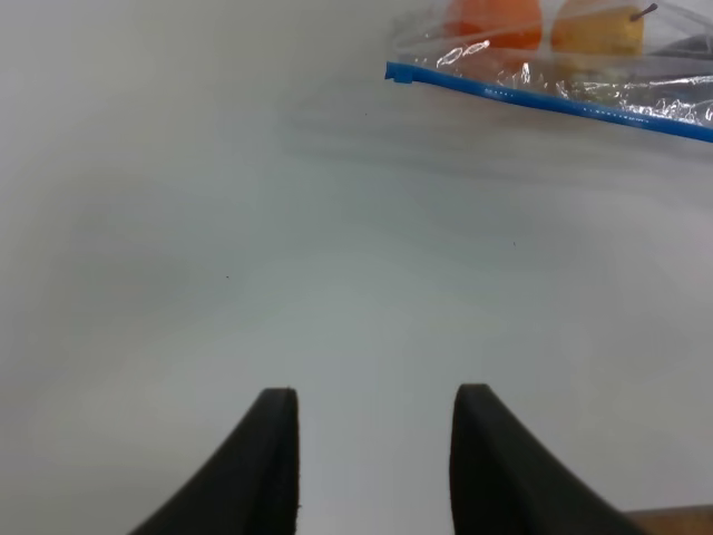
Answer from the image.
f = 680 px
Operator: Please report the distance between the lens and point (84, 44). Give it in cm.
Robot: Point (84, 44) has a depth from the camera of 43.2 cm.
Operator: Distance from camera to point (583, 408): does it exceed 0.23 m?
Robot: Yes
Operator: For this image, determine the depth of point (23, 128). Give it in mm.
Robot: From where the picture was taken, point (23, 128) is about 410 mm away.
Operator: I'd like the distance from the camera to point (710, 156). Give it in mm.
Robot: From the lens, point (710, 156) is about 433 mm away.
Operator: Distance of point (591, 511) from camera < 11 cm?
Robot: Yes
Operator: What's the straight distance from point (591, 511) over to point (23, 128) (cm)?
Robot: A string stretched from point (591, 511) to point (23, 128) would measure 41.7 cm.
